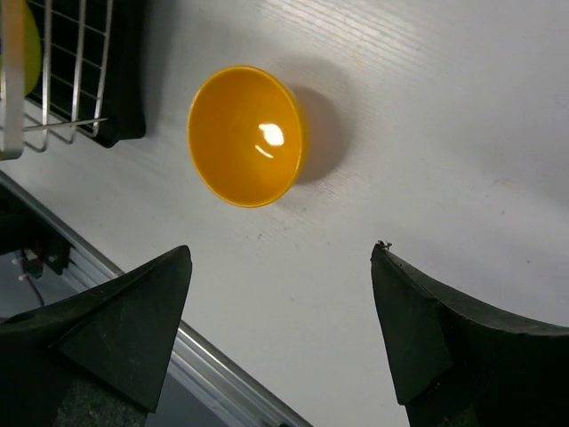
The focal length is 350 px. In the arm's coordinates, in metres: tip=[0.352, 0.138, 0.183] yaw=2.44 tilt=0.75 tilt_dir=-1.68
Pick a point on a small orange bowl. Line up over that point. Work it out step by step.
Small orange bowl: pixel (247, 128)
Going straight down, the gripper lands at: (380, 184)
Gap right in the image ≈ -0.118 m
Gap up in the image ≈ 0.045 m
Image right, in the arm's axes = (cos(yaw), sin(yaw)) = (cos(2.44), sin(2.44)) = (-0.764, 0.645)
Image up, in the arm's axes = (-sin(yaw), cos(yaw)) = (-0.645, -0.764)
Move = gap right × image right + gap up × image up = -0.118 × (-0.764, 0.645) + 0.045 × (-0.645, -0.764) = (0.061, -0.110) m
Target = tip + move = (0.352, 0.138) + (0.061, -0.110) = (0.413, 0.028) m
Length of the move = √(0.061² + (-0.110)²) = 0.126 m
Lined up to begin with (within 0.02 m)? 0.126 ≥ 0.02, so no
